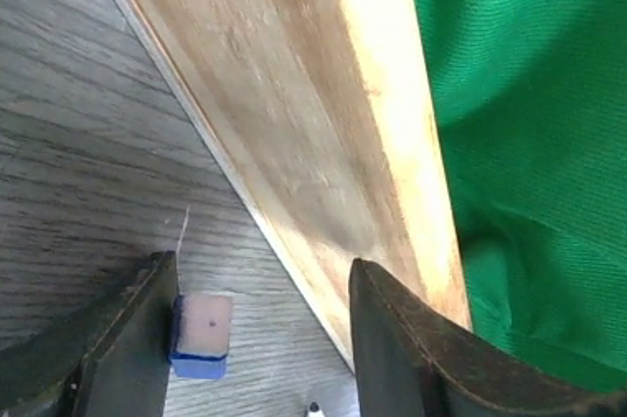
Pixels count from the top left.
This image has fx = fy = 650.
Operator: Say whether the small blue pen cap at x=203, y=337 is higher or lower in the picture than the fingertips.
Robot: In the picture, the small blue pen cap at x=203, y=337 appears lower than the fingertips.
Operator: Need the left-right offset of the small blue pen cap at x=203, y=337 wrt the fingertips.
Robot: Seen from the wrist camera, the small blue pen cap at x=203, y=337 is offset from the fingertips by 0.5 in to the left.
